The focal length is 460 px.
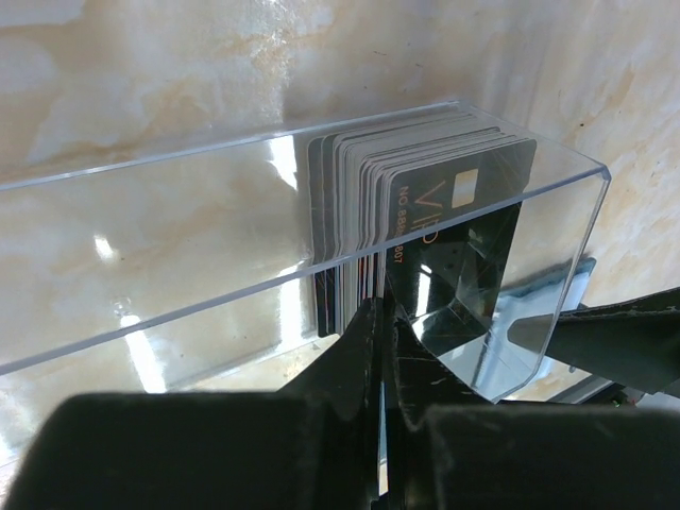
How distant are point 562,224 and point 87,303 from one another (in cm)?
22.3

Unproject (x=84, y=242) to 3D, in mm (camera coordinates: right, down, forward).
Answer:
(-69, -3, 130)

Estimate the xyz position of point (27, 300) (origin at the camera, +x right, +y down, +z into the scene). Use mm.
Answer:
(-85, 12, 132)

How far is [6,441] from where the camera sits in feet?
0.508

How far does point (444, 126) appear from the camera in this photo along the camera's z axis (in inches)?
5.75

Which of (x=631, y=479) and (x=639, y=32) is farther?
(x=639, y=32)

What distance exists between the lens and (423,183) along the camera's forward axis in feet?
0.408

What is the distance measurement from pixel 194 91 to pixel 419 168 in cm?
6.1

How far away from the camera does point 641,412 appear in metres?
0.030

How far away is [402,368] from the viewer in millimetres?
88

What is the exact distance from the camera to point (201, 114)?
125 millimetres

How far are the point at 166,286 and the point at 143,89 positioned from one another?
0.061 m

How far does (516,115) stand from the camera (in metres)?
0.180

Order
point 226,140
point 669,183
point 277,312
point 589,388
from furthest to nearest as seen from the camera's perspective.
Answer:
1. point 589,388
2. point 669,183
3. point 277,312
4. point 226,140

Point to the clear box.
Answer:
(189,266)

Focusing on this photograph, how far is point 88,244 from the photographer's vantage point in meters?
0.131

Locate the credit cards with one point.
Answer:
(423, 230)

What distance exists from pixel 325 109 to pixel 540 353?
0.390 ft

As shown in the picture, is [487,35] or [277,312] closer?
[487,35]
